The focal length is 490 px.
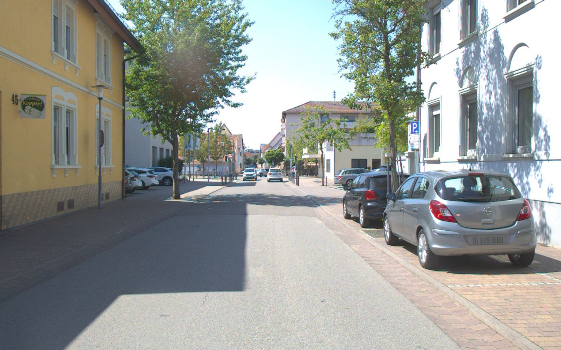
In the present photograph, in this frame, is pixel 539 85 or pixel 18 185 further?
pixel 18 185

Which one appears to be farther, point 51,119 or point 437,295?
point 51,119

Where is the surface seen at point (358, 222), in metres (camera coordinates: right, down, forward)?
(2.27, 1.32, 14.50)

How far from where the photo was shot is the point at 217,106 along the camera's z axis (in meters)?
28.7

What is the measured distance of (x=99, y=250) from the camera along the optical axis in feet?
35.8

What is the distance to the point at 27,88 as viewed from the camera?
44.3 ft

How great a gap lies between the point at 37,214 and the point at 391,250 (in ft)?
32.7

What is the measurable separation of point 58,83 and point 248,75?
13.8m

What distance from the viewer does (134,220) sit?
53.4 feet

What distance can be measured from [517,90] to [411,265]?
19.0ft

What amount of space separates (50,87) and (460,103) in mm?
12296

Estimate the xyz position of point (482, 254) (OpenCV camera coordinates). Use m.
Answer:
(2.98, 1.12, 7.30)

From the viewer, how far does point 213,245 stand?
10829 millimetres

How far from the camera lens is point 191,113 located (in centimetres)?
2686

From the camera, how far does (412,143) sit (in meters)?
17.1

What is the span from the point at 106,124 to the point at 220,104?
27.0 ft

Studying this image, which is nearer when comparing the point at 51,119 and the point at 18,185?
the point at 18,185

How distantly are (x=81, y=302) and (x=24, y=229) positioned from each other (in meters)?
7.63

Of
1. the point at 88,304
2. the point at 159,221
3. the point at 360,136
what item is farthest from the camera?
the point at 360,136

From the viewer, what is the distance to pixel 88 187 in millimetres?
18621

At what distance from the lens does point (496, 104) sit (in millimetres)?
12157

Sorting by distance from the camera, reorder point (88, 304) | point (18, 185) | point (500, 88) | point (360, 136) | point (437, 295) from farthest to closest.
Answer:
1. point (360, 136)
2. point (18, 185)
3. point (500, 88)
4. point (437, 295)
5. point (88, 304)

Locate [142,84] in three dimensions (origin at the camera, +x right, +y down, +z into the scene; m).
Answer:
(-7.67, -4.82, 27.58)
